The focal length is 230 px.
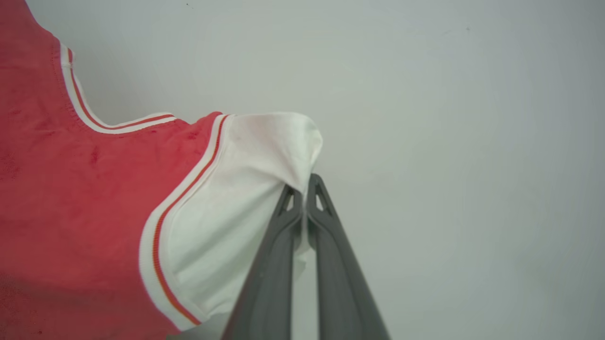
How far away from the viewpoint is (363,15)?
295 mm

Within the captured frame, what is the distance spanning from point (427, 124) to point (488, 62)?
0.108 metres

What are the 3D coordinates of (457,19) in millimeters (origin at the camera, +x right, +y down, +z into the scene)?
(200, -190, 285)

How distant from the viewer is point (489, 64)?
11.51 inches

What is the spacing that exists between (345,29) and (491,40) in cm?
19.0

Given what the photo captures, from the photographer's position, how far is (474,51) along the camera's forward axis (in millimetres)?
291

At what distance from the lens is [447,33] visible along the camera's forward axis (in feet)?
0.950

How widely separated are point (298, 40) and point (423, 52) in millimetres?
166

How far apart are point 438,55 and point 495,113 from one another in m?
0.113

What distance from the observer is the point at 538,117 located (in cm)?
30.0

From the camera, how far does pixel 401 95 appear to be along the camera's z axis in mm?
313

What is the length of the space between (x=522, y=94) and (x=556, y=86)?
51 millimetres

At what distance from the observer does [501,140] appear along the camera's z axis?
0.311 metres

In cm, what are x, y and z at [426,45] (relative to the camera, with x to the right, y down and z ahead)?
(16.2, -15.8, 29.5)

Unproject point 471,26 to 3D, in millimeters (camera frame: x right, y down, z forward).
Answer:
(219, -181, 285)

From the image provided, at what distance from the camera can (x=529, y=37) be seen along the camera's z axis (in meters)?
0.278

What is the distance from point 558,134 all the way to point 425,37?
0.779 feet

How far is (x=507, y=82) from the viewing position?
0.294 metres
